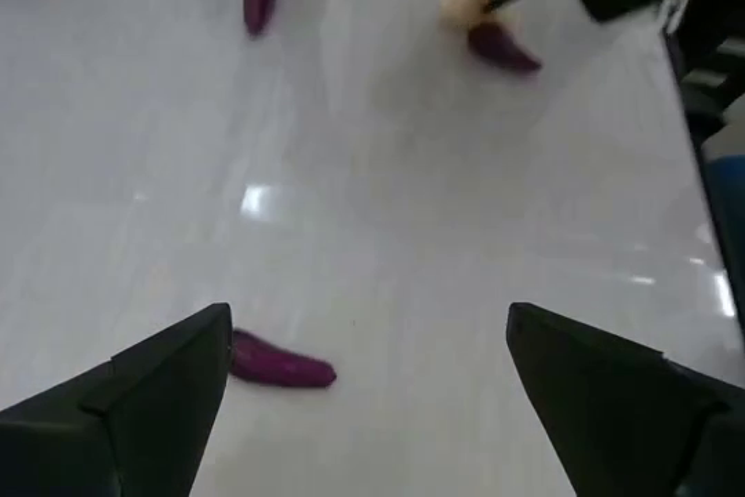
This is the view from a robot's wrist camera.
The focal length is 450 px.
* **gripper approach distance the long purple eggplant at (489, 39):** 27.1 centimetres
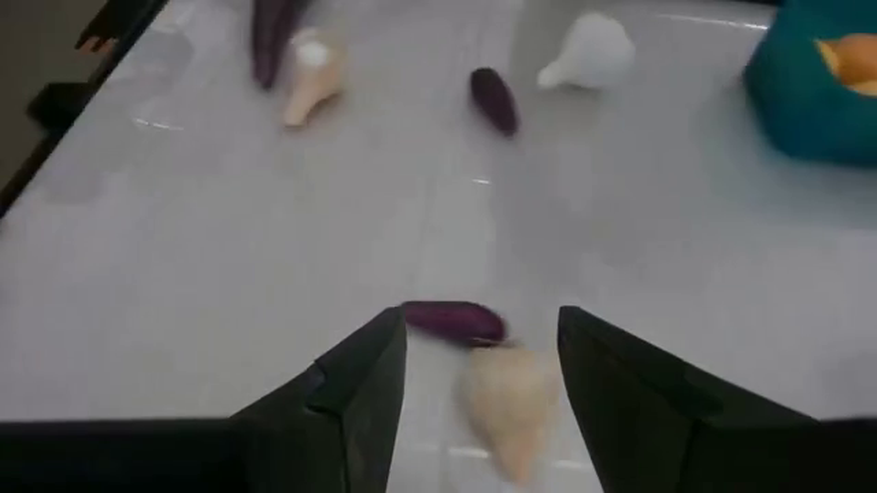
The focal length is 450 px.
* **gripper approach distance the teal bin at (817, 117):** 22.9 centimetres
